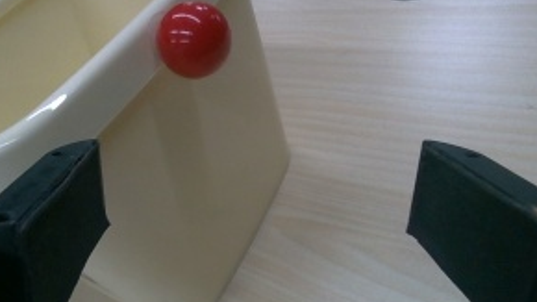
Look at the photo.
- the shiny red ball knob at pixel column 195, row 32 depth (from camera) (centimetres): 13
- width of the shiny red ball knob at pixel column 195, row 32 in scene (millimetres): 25
